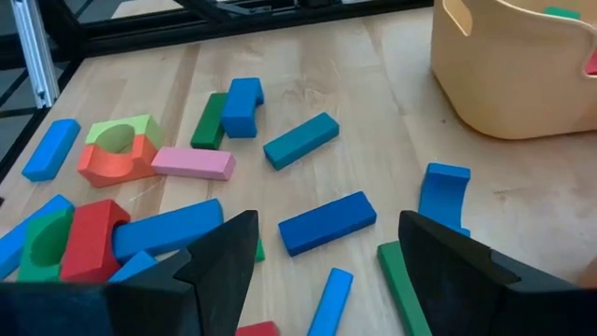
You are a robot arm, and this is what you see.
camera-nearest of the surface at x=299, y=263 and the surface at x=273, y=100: the surface at x=299, y=263
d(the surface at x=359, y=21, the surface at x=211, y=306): 44.3cm
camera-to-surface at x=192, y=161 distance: 27.9cm
